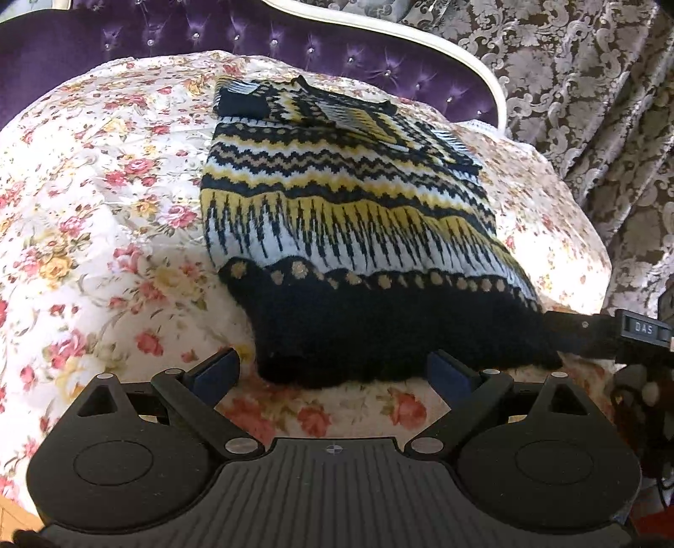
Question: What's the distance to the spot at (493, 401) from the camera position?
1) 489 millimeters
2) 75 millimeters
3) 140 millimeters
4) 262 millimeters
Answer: 2

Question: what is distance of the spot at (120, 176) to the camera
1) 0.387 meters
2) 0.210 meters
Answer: 2

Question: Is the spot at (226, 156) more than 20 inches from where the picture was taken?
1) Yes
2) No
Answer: 2

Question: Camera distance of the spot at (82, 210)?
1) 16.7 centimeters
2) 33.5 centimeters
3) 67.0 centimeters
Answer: 1

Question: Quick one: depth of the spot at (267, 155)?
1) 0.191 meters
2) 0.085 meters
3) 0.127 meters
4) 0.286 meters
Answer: 4

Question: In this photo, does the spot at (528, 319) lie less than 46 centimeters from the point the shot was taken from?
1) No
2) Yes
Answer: 2

